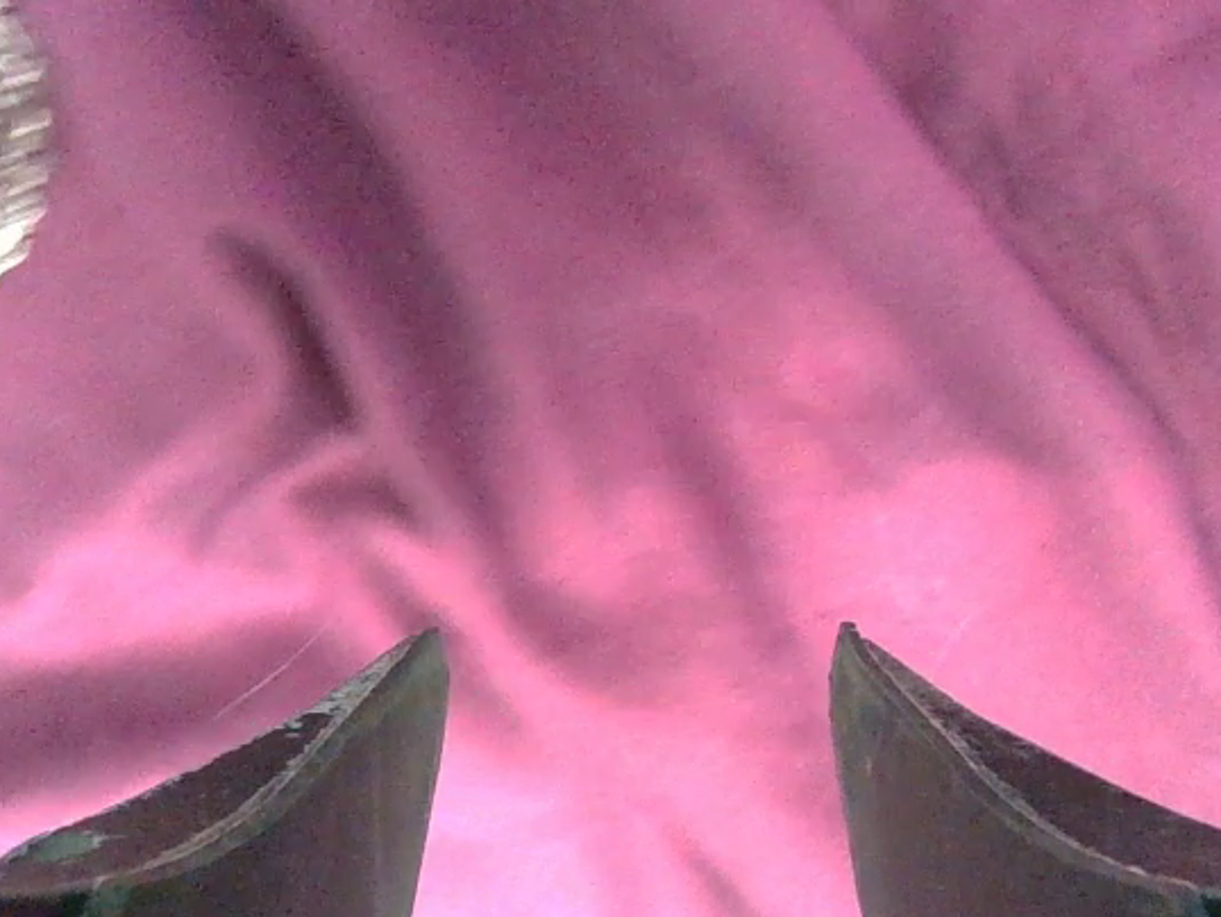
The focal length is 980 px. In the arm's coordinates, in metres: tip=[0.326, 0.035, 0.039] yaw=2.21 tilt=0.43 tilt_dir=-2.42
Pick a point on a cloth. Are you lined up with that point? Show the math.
Cloth: at (647, 334)
Spot straight below the gripper: (641, 570)
Offset right in the picture ≈ 0.000 m
Offset up in the picture ≈ 0.042 m
Picture right, in the arm's axes = (cos(yaw), sin(yaw)) = (cos(2.21), sin(2.21)) = (-0.597, 0.803)
Picture up, in the arm's axes = (-sin(yaw), cos(yaw)) = (-0.803, -0.597)
Move = offset right · picture right + offset up · picture up = 0.000 · (-0.597, 0.803) + 0.042 · (-0.803, -0.597) = (-0.034, -0.025) m
Goal = tip + move = (0.326, 0.035) + (-0.034, -0.025) = (0.292, 0.010) m
Distance to move = √((-0.034)² + (-0.025)²) = 0.042 m
Lined up (within 0.02 m)? 0.042 ≥ 0.02, so no
